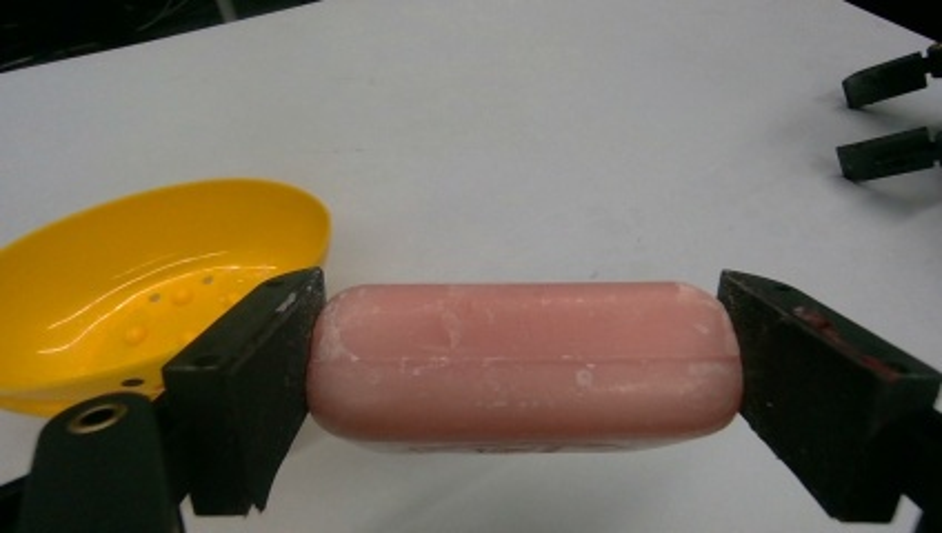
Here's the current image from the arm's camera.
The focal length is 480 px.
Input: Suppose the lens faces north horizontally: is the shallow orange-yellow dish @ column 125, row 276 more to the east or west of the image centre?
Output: west
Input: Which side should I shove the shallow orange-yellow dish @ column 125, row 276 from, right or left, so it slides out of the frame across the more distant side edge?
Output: left
